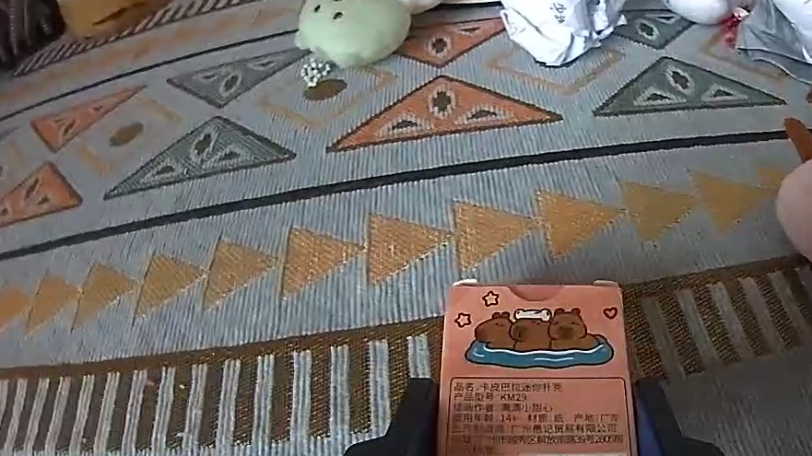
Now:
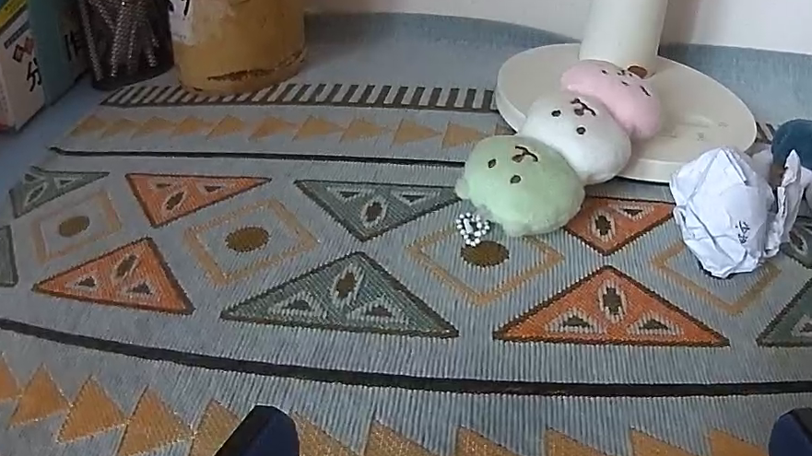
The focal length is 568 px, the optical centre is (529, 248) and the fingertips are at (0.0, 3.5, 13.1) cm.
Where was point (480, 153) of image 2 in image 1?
[309, 4]
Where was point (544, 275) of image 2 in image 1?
[377, 94]
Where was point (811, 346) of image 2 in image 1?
[657, 112]
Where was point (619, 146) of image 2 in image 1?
out of view
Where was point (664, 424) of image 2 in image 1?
[489, 193]
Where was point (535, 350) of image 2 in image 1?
[363, 153]
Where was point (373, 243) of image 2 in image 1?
[228, 106]
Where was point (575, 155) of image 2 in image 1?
out of view
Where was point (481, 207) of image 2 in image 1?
[317, 51]
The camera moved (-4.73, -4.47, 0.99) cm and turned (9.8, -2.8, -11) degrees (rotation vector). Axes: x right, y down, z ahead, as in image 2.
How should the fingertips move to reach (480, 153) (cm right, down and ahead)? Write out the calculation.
In image 1: (309, 4)
Lens distortion: too large to triangulate
Depth by eye: about 22.9 cm
Right of the camera = (x - centre x) * depth / focal length = (480 - 529) * 22.9 / 568 = -2.0 cm
Down from the camera = (y - centre y) * depth / focal length = (153 - 248) * 22.9 / 568 = -3.8 cm
From the fingertips = (right, down, depth) - fingertips = (-2.0, -3.8, 22.9) - (0.0, 3.5, 13.1) = (-2.0, -7.3, 9.8) cm
Between the fingers? no
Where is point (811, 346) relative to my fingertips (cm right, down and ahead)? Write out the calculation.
In image 1: (657, 112)
Lens distortion: too large to triangulate
Depth by eye: about 20.5 cm
Right of the camera: about 11.3 cm
Down from the camera: about 3.9 cm
From the fingertips = (right, down, depth) - fingertips = (11.3, 3.9, 20.5) - (0.0, 3.5, 13.1) = (11.3, 0.4, 7.4) cm
Between the fingers? no
